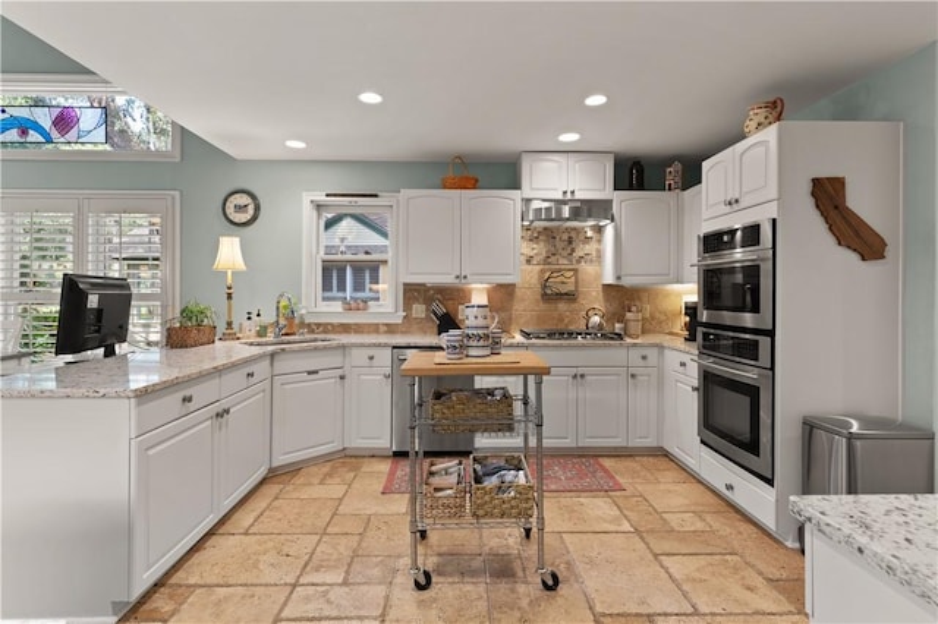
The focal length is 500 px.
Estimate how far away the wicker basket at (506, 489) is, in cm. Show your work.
Edge pixels: (468, 492), (534, 492)
Real size ≈ 27.9 cm
Size in the image = 534 - 468 = 66 px
Depth = focal length · real size / size in the image = 500 · 27.9 / 66 = 211.4 cm
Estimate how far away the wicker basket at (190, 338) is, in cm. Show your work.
Edge pixels: (165, 337), (216, 336)
Real size ≈ 31.2 cm
Size in the image = √((216 - 165)² + (337 - 336)²) = 51 px
Depth = focal length · real size / size in the image = 500 · 31.2 / 51 = 305.9 cm
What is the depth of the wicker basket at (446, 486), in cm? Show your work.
Edge pixels: (447, 459), (447, 520)
Real size ≈ 26.5 cm
Size in the image = 520 - 459 = 61 px
Depth = focal length · real size / size in the image = 500 · 26.5 / 61 = 217.2 cm
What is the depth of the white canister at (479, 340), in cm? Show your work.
Edge pixels: (478, 326), (478, 357)
Real size ≈ 13.0 cm
Size in the image = 357 - 326 = 31 px
Depth = focal length · real size / size in the image = 500 · 13.0 / 31 = 209.7 cm
